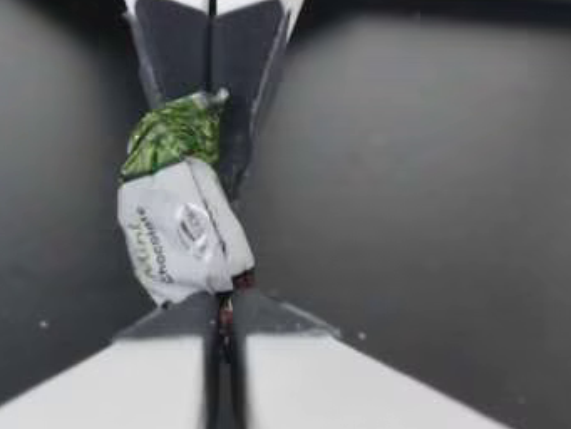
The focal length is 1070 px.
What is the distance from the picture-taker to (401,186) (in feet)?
1.537

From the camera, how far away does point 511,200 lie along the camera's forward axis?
0.469 metres

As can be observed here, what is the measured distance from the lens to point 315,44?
0.552 m

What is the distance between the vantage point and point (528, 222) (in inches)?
18.04

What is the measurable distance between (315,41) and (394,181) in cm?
11.6

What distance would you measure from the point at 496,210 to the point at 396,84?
0.324 ft

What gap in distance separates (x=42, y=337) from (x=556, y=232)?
0.218 meters

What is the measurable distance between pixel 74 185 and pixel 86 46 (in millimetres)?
110

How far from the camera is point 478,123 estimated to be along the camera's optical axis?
51.2 centimetres

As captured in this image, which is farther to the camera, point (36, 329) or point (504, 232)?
point (504, 232)

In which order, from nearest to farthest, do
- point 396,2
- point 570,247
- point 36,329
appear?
point 36,329 < point 570,247 < point 396,2

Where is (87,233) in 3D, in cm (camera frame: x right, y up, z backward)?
(-7.9, -0.8, -42.4)

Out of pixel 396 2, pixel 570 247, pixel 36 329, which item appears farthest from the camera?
pixel 396 2

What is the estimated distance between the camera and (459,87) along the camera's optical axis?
0.533 meters

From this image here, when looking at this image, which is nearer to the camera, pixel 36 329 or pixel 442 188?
pixel 36 329

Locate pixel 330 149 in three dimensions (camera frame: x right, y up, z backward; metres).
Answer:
(0.020, 0.029, -0.484)

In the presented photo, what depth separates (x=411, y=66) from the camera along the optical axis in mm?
544

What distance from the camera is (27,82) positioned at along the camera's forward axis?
19.66 inches

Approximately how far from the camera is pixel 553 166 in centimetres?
49.2

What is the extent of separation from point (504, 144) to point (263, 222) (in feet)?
0.426

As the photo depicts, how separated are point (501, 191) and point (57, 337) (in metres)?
0.206

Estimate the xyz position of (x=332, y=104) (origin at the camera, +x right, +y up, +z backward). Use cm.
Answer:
(2.2, 5.2, -51.1)
